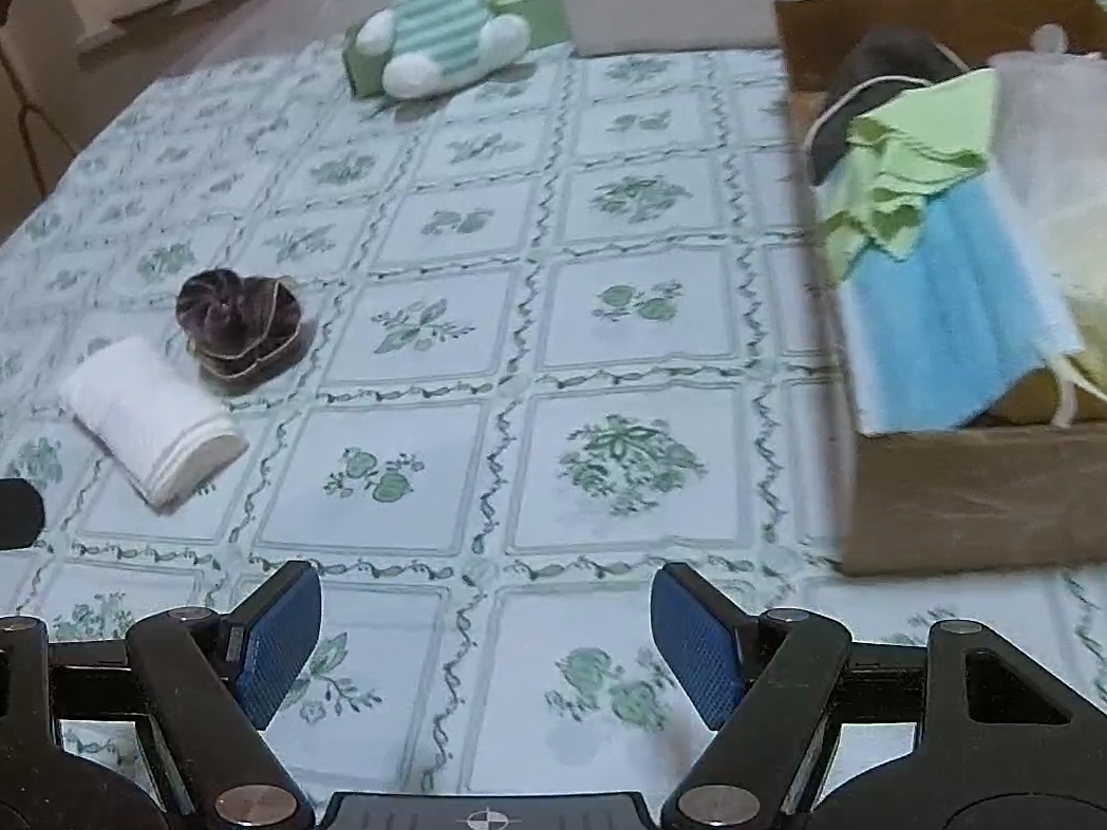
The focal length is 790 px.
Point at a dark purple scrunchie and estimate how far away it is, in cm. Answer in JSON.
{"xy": [239, 325], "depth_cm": 35.6}
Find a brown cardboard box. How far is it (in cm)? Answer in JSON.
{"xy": [1059, 476], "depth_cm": 17.2}
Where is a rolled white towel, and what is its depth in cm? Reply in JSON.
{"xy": [153, 419], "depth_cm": 32.4}
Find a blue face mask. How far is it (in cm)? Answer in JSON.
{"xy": [942, 334], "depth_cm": 23.8}
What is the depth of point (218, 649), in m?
0.103
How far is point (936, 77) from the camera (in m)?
0.342
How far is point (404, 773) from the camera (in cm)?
21.5
